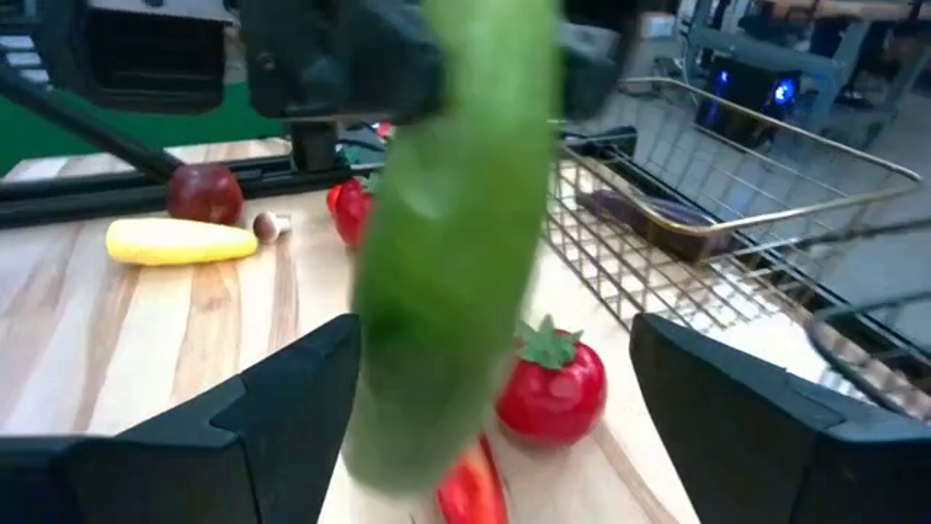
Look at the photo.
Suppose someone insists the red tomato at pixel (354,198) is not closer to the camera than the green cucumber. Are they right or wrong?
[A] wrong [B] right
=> B
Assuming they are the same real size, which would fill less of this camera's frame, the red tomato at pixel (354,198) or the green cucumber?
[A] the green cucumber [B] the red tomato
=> B
